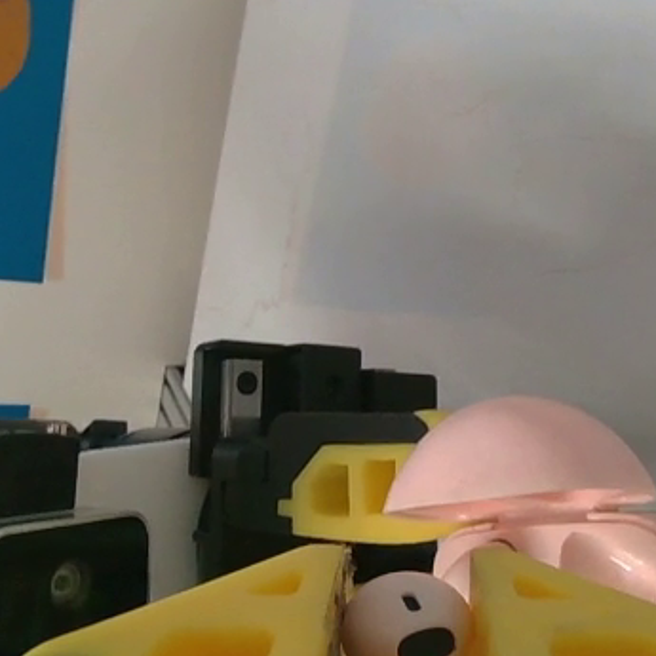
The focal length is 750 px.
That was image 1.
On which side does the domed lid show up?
right
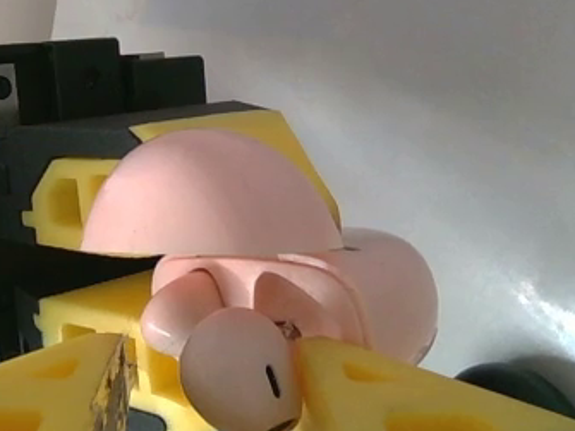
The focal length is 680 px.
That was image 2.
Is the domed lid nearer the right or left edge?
left
